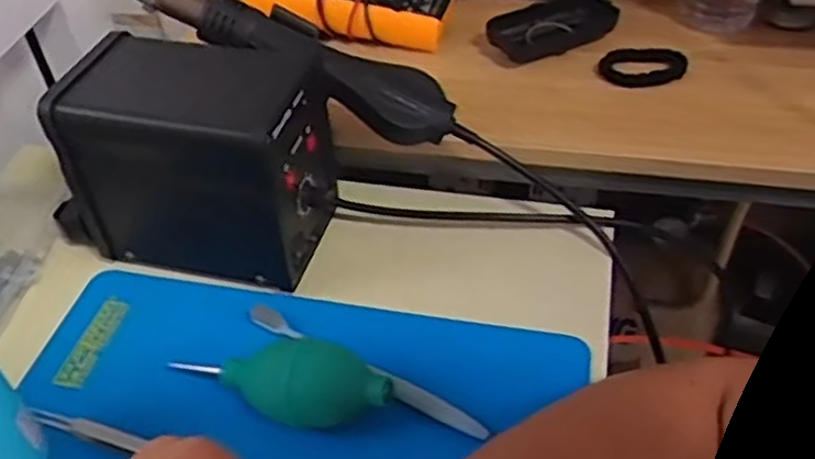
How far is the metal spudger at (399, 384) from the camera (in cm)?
48.4
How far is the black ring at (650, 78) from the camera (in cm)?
65.2
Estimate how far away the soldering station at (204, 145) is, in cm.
54.4
